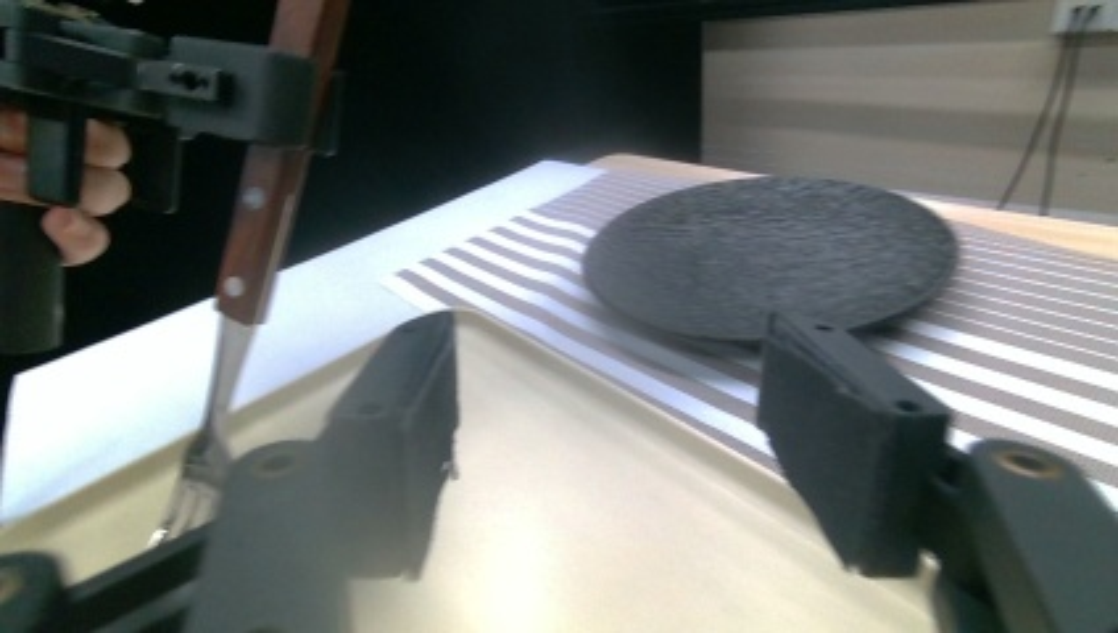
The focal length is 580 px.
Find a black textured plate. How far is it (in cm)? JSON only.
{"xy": [821, 249], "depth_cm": 34.6}
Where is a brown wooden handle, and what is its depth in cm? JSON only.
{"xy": [249, 278], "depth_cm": 18.4}
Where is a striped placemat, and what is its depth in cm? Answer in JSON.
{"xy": [1008, 346], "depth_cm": 26.0}
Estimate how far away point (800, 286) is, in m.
0.31
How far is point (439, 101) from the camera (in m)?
0.82
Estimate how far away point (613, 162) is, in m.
0.66
